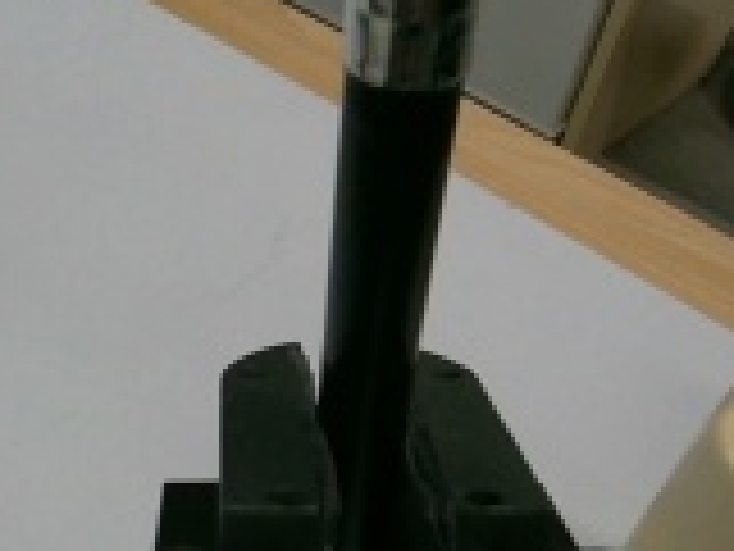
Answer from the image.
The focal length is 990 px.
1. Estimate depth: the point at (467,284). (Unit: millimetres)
Around 385 mm
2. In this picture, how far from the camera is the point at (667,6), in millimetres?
Around 1596 mm
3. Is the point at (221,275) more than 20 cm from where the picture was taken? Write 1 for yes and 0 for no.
1
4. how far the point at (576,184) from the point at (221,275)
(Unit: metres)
Around 0.206 m
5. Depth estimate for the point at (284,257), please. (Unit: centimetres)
Around 37.8 cm
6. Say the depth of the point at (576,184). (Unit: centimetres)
Around 49.5 cm
